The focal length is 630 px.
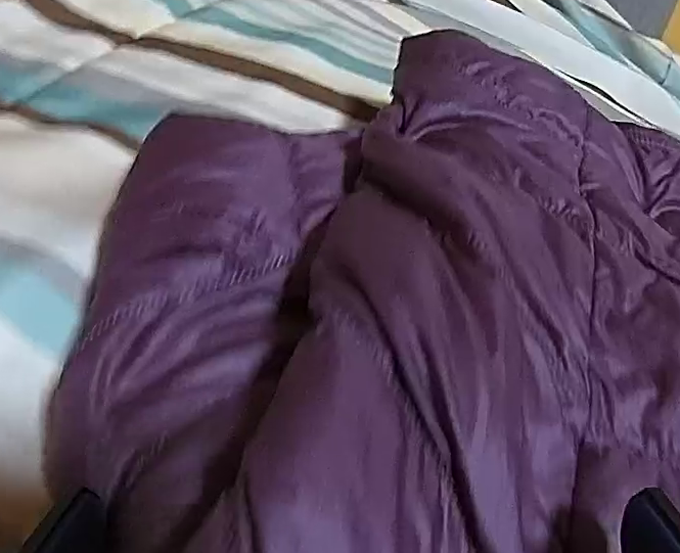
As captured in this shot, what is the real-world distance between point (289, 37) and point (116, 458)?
26.6 centimetres

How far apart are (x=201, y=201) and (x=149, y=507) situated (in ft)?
0.254

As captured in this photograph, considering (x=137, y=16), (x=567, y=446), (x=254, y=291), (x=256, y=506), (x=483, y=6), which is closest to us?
(x=256, y=506)

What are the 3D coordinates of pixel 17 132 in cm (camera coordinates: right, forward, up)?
(-12.2, 21.5, 5.6)

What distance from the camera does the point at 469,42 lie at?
24.0cm

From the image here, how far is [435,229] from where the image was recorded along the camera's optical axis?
15.1 cm

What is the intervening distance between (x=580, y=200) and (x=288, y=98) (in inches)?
5.69

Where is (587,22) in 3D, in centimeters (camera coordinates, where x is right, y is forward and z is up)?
(33.5, 77.8, 35.5)

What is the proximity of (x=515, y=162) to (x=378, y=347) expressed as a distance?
0.289ft

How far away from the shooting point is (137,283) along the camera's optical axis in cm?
13.5

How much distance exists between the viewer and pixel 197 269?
13.9 cm

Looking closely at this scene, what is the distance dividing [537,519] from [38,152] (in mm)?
198

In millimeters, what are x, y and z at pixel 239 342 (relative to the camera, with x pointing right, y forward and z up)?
(-21, 129, -14)

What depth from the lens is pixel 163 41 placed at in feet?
0.954

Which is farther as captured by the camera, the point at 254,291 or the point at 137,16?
the point at 137,16

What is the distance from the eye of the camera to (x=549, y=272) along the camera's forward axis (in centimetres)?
14.5

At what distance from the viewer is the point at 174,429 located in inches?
4.48

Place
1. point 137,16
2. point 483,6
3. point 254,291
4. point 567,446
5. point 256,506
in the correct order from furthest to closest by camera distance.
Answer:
point 483,6 > point 137,16 > point 254,291 > point 567,446 > point 256,506

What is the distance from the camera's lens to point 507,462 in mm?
109

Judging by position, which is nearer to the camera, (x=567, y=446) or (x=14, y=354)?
(x=567, y=446)

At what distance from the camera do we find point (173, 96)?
0.832 ft
